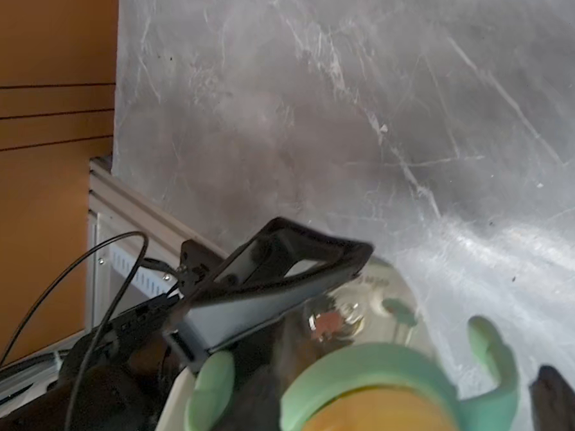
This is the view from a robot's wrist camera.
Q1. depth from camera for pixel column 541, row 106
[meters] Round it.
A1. Measured from the camera, pixel column 541, row 106 is 0.27 meters away.

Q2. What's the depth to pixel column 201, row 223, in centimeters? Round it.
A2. The distance between the lens and pixel column 201, row 223 is 57 centimeters.

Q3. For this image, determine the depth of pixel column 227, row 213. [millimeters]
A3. From where the picture was taken, pixel column 227, row 213 is about 530 millimeters away.

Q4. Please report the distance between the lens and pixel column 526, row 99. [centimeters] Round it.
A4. Pixel column 526, row 99 is at a depth of 27 centimeters.

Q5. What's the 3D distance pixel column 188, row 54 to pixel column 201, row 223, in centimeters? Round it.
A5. Pixel column 188, row 54 and pixel column 201, row 223 are 18 centimeters apart.

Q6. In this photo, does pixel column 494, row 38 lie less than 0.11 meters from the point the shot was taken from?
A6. nope

